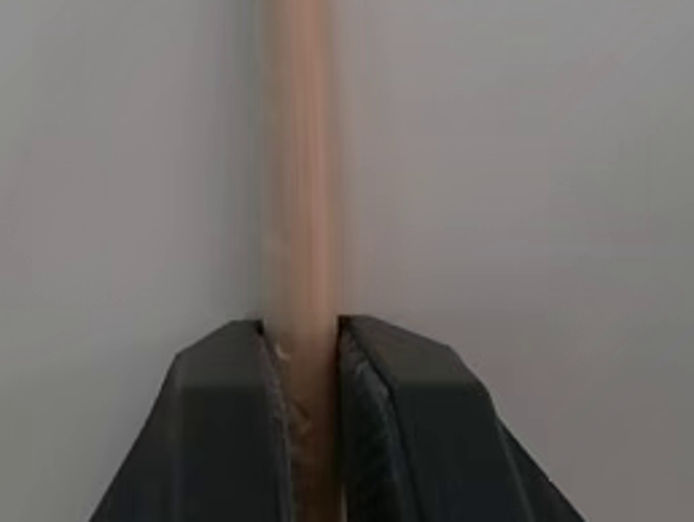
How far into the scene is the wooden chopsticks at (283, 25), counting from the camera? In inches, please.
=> Close to 4.0 in.
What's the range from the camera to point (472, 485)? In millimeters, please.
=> 71 mm, roughly.
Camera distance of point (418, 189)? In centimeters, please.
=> Roughly 10.1 cm.
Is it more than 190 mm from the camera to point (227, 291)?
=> no
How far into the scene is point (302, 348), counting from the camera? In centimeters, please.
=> That's 9.8 cm.
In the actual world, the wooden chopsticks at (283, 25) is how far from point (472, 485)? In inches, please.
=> Best guess: 2.0 in.
